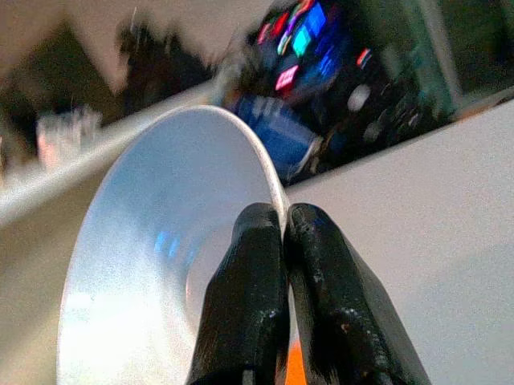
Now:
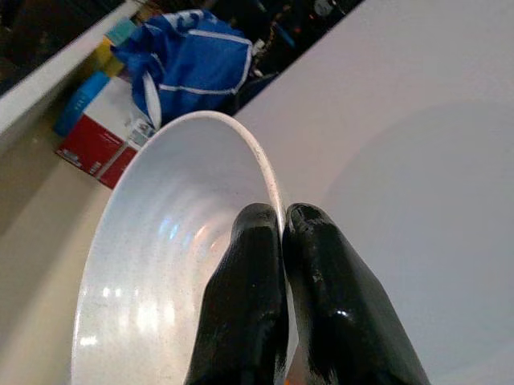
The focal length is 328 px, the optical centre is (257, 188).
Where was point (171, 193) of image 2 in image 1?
hidden
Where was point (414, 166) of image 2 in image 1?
[446, 254]
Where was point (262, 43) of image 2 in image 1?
[322, 141]
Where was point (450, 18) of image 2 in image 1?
[481, 172]
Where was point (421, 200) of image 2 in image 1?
[450, 274]
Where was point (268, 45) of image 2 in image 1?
[326, 144]
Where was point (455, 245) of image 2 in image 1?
[471, 302]
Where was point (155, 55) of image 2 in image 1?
hidden
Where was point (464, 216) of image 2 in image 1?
[478, 288]
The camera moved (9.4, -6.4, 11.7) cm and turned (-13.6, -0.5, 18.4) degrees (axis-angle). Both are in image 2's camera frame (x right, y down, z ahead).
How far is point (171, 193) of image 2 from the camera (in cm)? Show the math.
Match in image 1: hidden, so can't triangulate
Estimated depth ≈ 20.0 cm
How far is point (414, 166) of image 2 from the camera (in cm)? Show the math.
Match in image 1: (446, 254)
Lens distortion: small
Without the rotation = (446, 254) rotated by (13.6, 0.5, -18.4) degrees = (449, 113)
Parallax in y = 113 − 166 = -53 px
Pixels from centre = 113 − 188 = -75 px
Depth = (focal length × move down − pixels from centre × move ahead) / parallax = (328 × (-6.4) − (-75) × 11.7) / (-53) = (-2099.2 − (-877.5)) / (-53) = -1221.7 / (-53) = 23.1 cm
